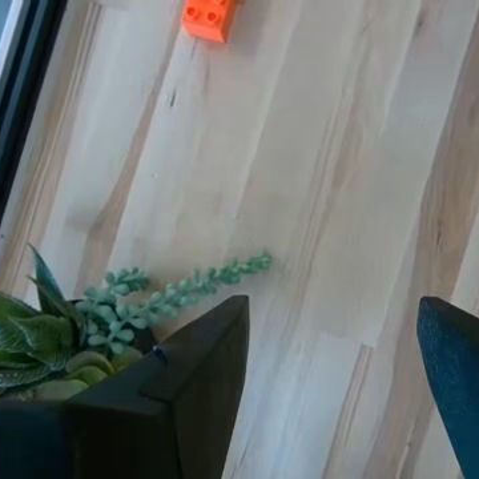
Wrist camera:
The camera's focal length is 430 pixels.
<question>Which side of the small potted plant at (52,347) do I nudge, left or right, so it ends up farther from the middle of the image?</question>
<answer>right</answer>
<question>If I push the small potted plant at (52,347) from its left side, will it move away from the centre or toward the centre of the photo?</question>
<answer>toward the centre</answer>
